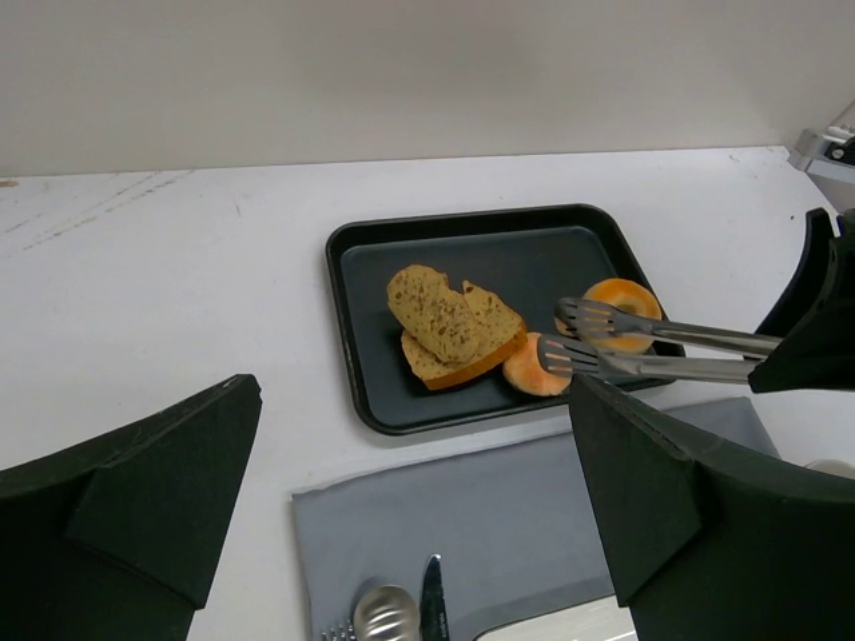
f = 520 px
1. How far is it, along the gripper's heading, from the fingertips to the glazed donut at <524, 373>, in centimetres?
19 cm.
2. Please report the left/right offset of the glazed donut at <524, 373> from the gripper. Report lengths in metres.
Right by 0.09 m.
